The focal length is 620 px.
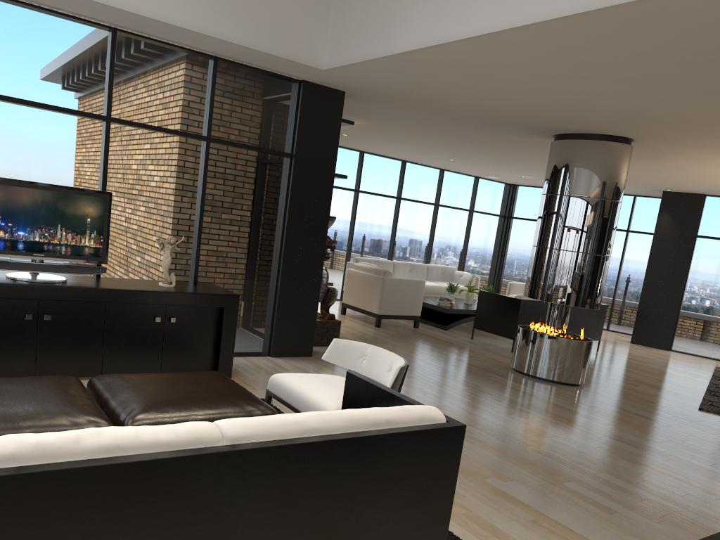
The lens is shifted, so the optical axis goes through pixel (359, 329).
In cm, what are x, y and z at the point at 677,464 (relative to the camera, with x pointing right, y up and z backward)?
(244, -104, -476)

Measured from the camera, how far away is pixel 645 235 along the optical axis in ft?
40.0

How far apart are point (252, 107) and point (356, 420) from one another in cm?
441

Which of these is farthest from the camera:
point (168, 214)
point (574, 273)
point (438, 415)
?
point (574, 273)

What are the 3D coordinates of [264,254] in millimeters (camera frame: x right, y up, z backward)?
(-951, 752, -6198)

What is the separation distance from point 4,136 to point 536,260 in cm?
534

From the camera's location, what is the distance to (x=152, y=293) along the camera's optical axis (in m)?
4.85

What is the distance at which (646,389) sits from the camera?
24.2ft

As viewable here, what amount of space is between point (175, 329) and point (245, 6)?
264 cm

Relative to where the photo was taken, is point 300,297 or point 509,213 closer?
point 300,297

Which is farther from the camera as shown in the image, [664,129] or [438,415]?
[664,129]

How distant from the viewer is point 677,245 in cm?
1075

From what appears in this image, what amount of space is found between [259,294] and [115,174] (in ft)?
5.71

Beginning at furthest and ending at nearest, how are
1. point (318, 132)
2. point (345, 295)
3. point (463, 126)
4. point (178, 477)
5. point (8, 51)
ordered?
point (345, 295) → point (463, 126) → point (318, 132) → point (8, 51) → point (178, 477)

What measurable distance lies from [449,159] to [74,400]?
885cm

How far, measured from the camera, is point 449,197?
41.5 ft

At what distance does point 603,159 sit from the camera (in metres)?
6.57

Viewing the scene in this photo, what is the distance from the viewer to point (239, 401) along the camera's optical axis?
10.8ft

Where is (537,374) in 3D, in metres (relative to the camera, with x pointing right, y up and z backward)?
(2.03, -0.51, -7.09)

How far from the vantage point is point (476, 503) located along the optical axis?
356cm

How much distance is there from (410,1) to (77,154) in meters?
2.88

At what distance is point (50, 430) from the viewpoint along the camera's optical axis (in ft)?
8.79
